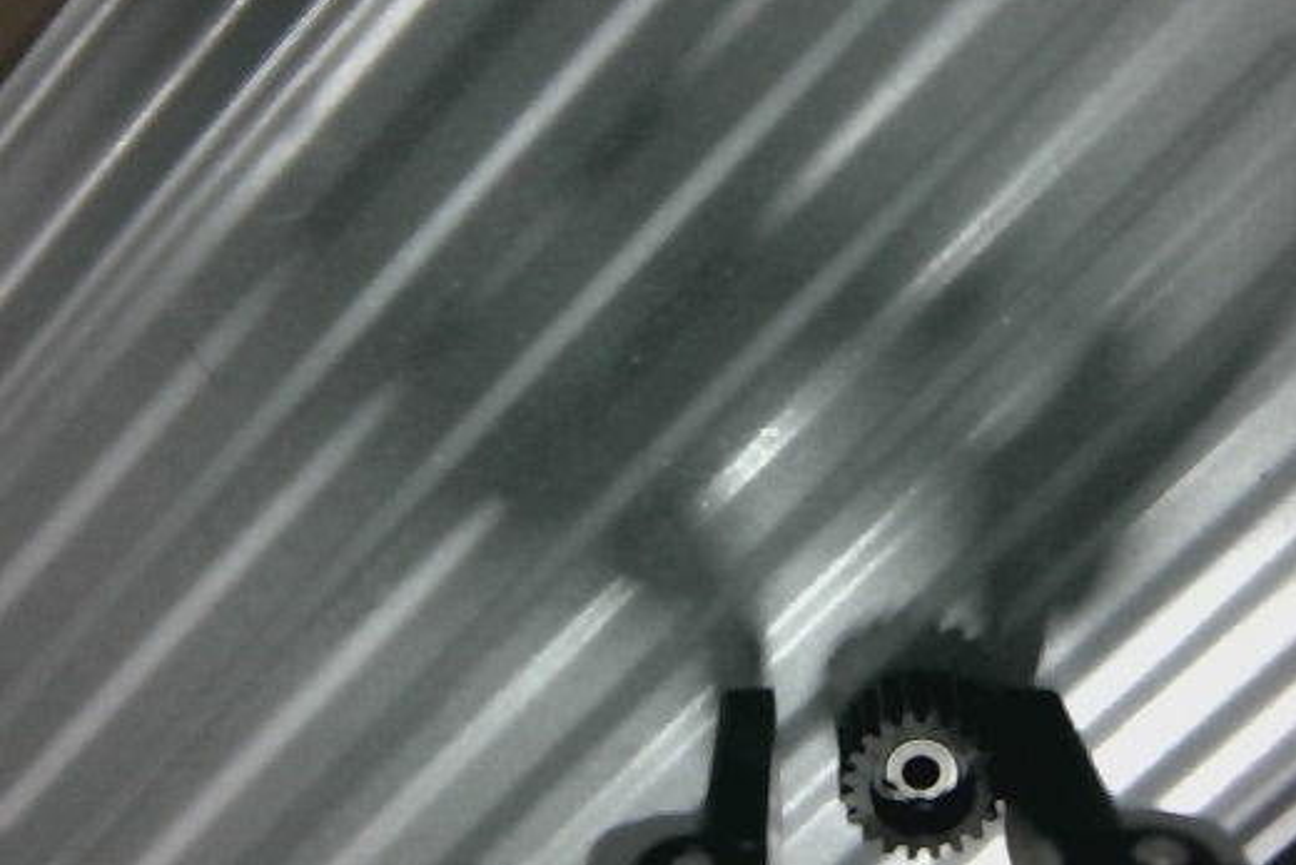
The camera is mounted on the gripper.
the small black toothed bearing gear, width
0.019 metres
